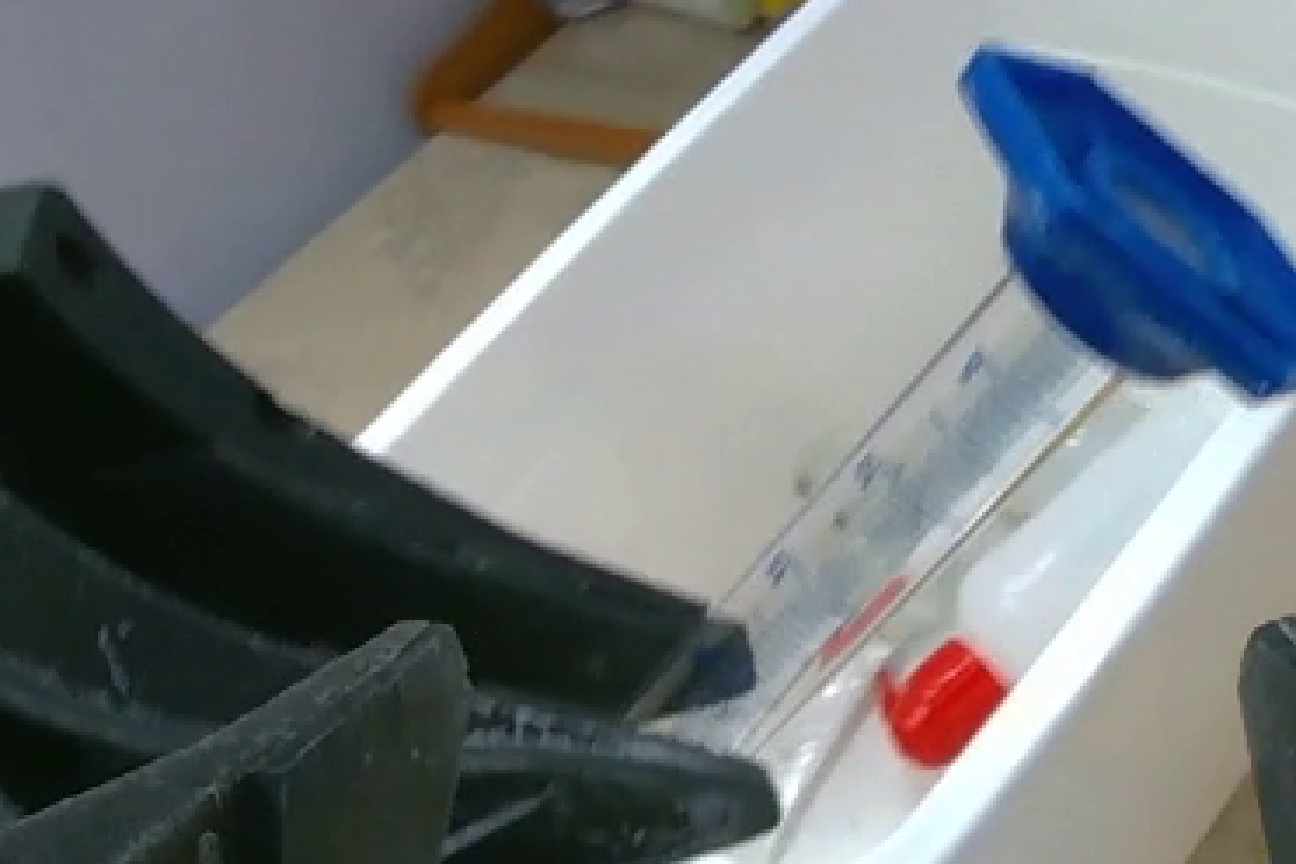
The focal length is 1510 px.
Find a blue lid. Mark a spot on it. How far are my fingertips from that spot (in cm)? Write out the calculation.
Where the fingertips would meet: pixel (852, 644), depth ≈ 15.0 cm
Blue lid: pixel (1161, 273), depth ≈ 15.8 cm
Forward = object depth - fingertip depth = 15.8 - 15.0 = 0.8 cm
Right of the fingertips ≈ 3.2 cm
Down from the fingertips ≈ -3.8 cm
Total distance = √(forward² + right² + down²) = √(0.8² + 3.2² + (-3.8)²) = 5.0 cm
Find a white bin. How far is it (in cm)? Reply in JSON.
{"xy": [712, 332], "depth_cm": 51.3}
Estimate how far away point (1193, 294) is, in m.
0.157
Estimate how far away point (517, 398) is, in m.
0.461
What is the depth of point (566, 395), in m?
0.474
